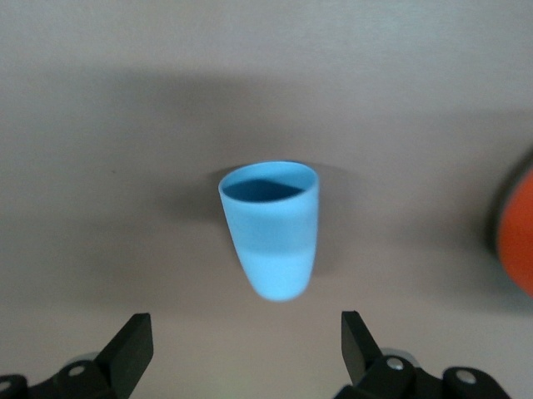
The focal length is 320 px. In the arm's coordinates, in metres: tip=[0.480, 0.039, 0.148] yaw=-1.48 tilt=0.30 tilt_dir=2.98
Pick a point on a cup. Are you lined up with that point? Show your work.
Cup: at (271, 236)
Where the gripper would land: (262, 229)
Offset right in the picture: about 0.006 m
Offset up in the picture: about -0.007 m
Picture right, in the arm's axes = (cos(yaw), sin(yaw)) = (cos(-1.48), sin(-1.48)) = (0.091, -0.996)
Picture up, in the arm's axes = (-sin(yaw), cos(yaw)) = (0.996, 0.091)
Move = offset right * picture right + offset up * picture up = 0.006 * (0.091, -0.996) + (-0.007) * (0.996, 0.091) = (-0.006, -0.007) m
Goal = tip + move = (0.480, 0.039) + (-0.006, -0.007) = (0.474, 0.032) m
Distance to move = sqrt((-0.006)^2 + (-0.007)^2) = 0.009 m
Lined up (within 0.02 m)? 0.009 < 0.02, so yes
